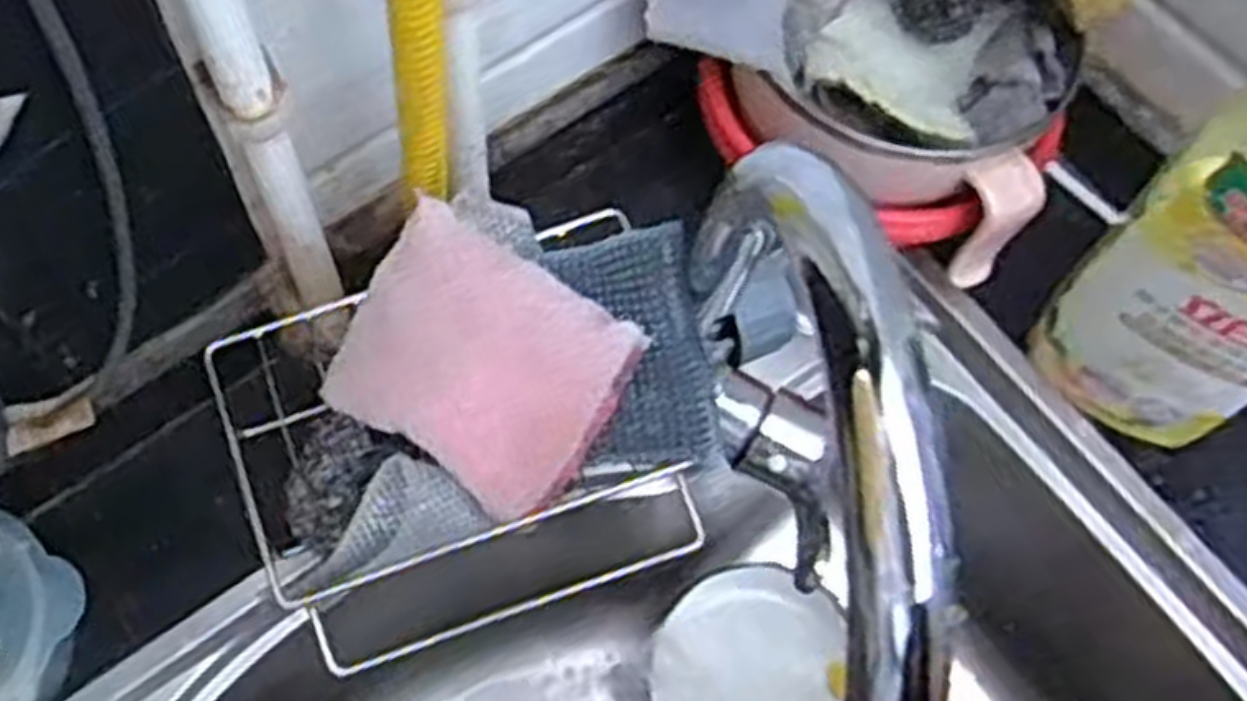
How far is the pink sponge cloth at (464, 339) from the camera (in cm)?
45.6
